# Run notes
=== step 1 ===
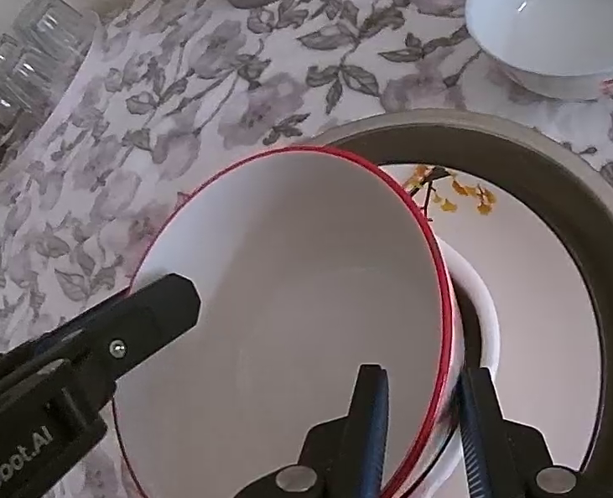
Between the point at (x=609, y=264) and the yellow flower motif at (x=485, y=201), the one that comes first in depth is the point at (x=609, y=264).
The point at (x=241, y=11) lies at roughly 18 in from the camera.
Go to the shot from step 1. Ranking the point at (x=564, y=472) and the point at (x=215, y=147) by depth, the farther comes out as the point at (x=215, y=147).
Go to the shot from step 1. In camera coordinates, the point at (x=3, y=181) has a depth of 25 in.
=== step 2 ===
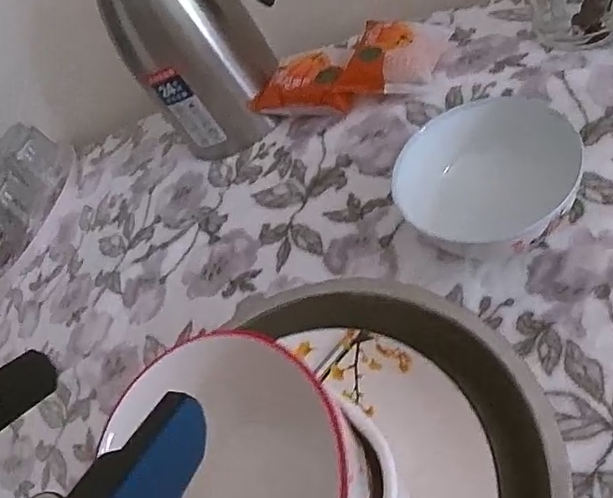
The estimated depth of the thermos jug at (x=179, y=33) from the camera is 16 in.
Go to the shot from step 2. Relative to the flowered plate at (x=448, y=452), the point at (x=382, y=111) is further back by 9 in.
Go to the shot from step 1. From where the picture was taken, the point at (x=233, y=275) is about 7 in away.
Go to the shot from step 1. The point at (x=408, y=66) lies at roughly 13 in from the camera.
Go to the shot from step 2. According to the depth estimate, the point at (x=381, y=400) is 10 in from the camera.
